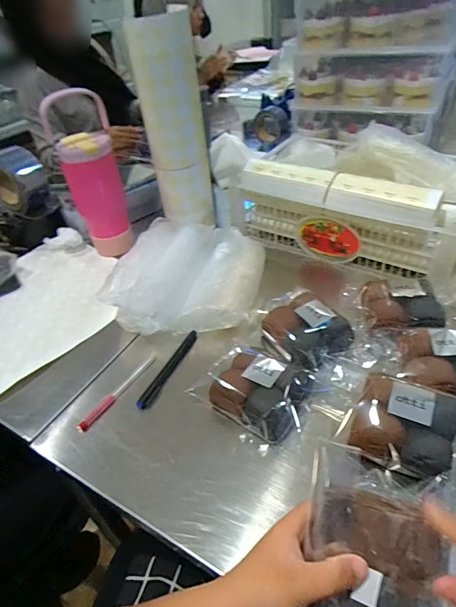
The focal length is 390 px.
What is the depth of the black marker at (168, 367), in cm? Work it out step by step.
Opposite edges: (195, 331), (140, 409)
Physical span parallel to the image plane ≈ 13.2 cm
Span in the image = √((195 - 140)² + (409 - 331)²) = 95 px
Distance = focal length · physical span / span in the image = 390 · 13.2 / 95 = 54.2 cm
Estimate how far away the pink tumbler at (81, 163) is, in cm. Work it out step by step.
Opposite edges: (67, 88), (115, 258)
Physical span parallel to the image plane ≈ 31.9 cm
Span in the image = √((115 - 67)² + (258 - 88)²) = 177 px
Distance = focal length · physical span / span in the image = 390 · 31.9 / 177 = 70.3 cm
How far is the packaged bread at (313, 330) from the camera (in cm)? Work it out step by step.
Opposite edges: (277, 306), (331, 357)
Physical span parallel to the image plane ≈ 10.4 cm
Span in the image = √((331 - 277)² + (357 - 306)²) = 74 px
Distance = focal length · physical span / span in the image = 390 · 10.4 / 74 = 54.8 cm
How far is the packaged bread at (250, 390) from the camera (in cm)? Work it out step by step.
Opposite edges: (210, 370), (300, 426)
Physical span parallel to the image plane ≈ 12.7 cm
Span in the image = √((300 - 210)² + (426 - 370)²) = 106 px
Distance = focal length · physical span / span in the image = 390 · 12.7 / 106 = 46.7 cm
